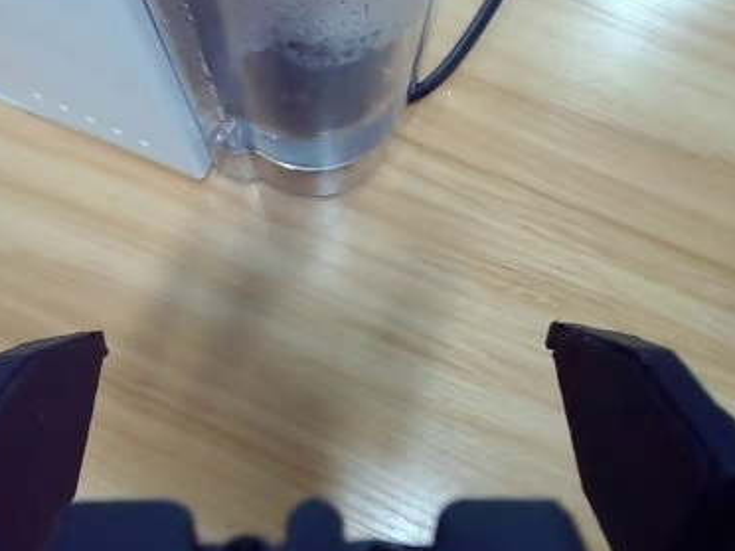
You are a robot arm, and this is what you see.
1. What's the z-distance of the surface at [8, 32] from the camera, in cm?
approx. 19.2 centimeters
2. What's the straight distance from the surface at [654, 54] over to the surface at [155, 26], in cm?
approx. 22.1 centimeters
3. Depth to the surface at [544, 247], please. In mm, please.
approx. 260 millimeters
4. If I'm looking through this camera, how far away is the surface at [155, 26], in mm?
approx. 166 millimeters
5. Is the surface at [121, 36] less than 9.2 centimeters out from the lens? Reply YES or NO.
NO
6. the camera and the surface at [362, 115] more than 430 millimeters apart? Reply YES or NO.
NO
